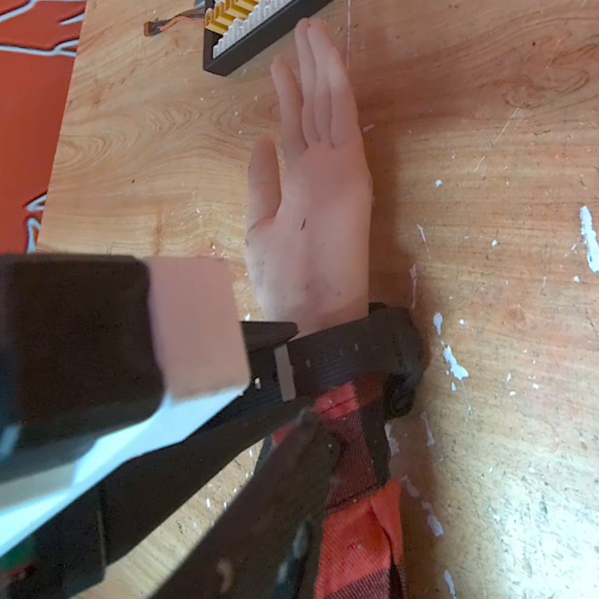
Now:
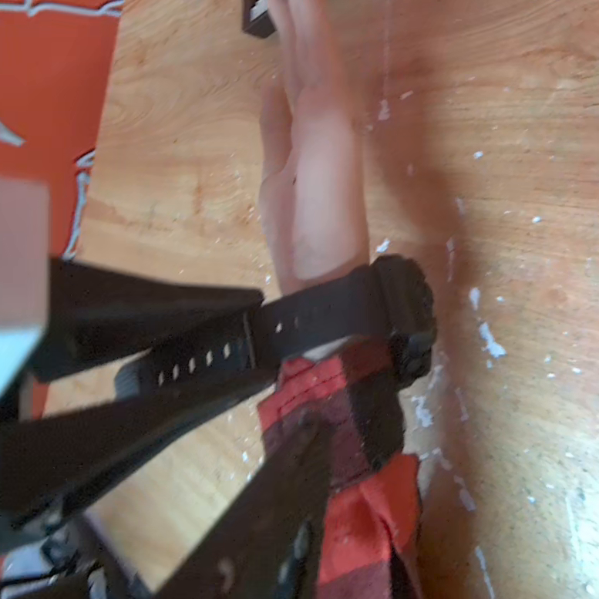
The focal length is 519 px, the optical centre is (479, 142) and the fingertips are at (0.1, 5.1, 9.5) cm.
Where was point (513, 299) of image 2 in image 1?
[474, 321]
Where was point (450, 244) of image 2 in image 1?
[413, 271]
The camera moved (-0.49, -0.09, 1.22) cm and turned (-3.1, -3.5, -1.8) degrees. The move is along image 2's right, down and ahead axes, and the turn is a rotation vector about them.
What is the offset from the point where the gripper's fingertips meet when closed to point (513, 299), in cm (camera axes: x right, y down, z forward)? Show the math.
In image 1: (474, 321)
Lens distortion: small, but non-square pixels can throw off triangulation
Depth by eye ≈ 24.0 cm
Right of the camera ≈ 1.5 cm
Down from the camera ≈ 6.8 cm
Offset = (right, down, depth) − fingertips = (1.5, 6.8, 24.0) − (0.1, 5.1, 9.5) = (1.4, 1.7, 14.5) cm
Is that point where the fingertips would close? no
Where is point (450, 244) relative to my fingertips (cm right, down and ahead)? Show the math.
In image 1: (413, 271)
Lens distortion: small
Without the rotation = (413, 271) rotated by (3.1, 3.5, 1.8) degrees = (442, 239)
Shift in x = 442 − 450 = -8 px, too small to triangulate
Depth by eye ≈ 27.0 cm
Right of the camera ≈ -1.5 cm
Down from the camera ≈ 4.9 cm
Offset = (right, down, depth) − fingertips = (-1.5, 4.9, 27.0) − (0.1, 5.1, 9.5) = (-1.6, -0.2, 17.5) cm
Is that point where the fingertips would close? no
